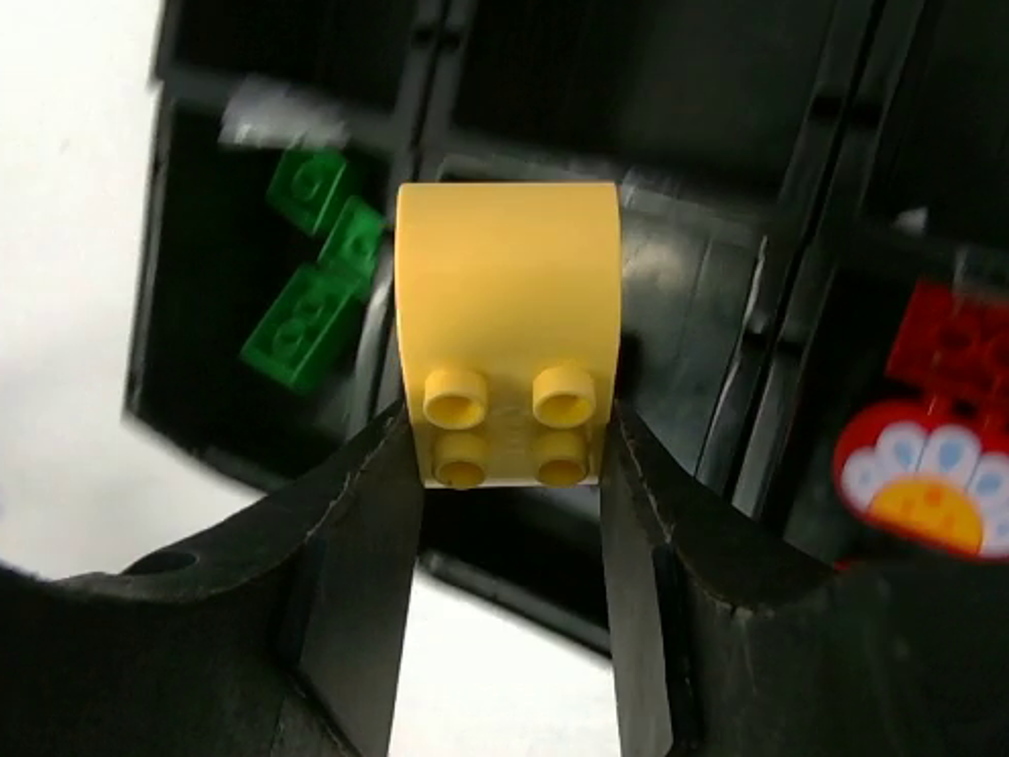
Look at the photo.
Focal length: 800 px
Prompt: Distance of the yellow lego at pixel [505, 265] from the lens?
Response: 11.4 centimetres

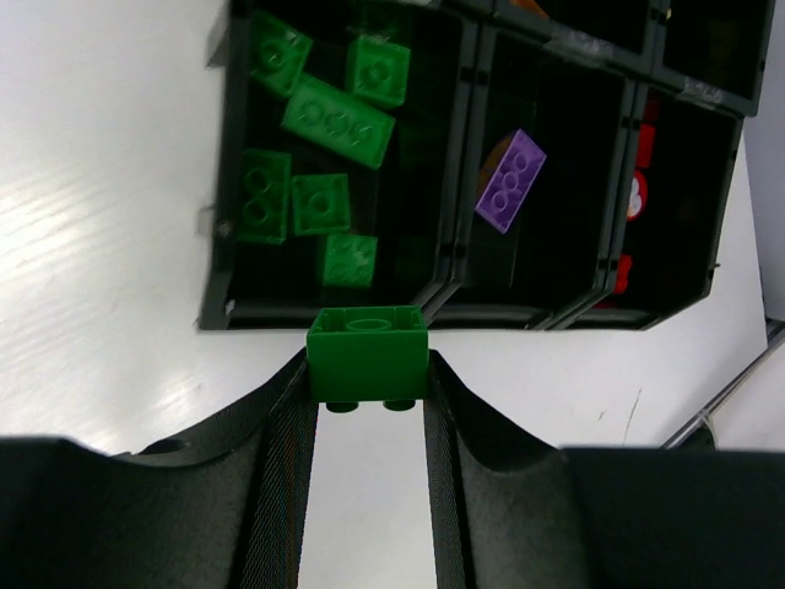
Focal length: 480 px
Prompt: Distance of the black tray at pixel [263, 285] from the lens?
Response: 28.7 centimetres

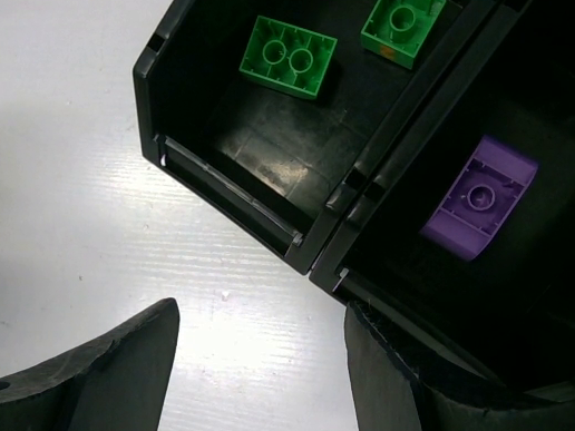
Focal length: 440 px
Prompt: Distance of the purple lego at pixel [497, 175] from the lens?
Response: 21.9 centimetres

